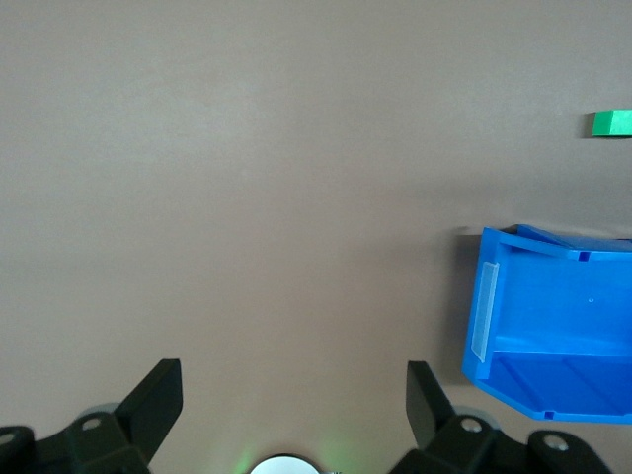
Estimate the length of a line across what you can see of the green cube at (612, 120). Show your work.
True span ≈ 3.4 cm
Edge pixels: (612, 110), (612, 135)
Span in the image = 135 - 110 = 25 px
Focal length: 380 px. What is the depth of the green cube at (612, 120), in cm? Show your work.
Distance = focal length · true span / span in the image = 380 · 3.4 / 25 = 51.7 cm
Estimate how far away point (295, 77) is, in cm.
55.1
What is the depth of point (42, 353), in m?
0.665
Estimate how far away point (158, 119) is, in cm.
57.1
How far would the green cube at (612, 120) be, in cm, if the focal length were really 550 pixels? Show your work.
Distance = focal length · true span / span in the image = 550 · 3.4 / 25 = 74.8 cm
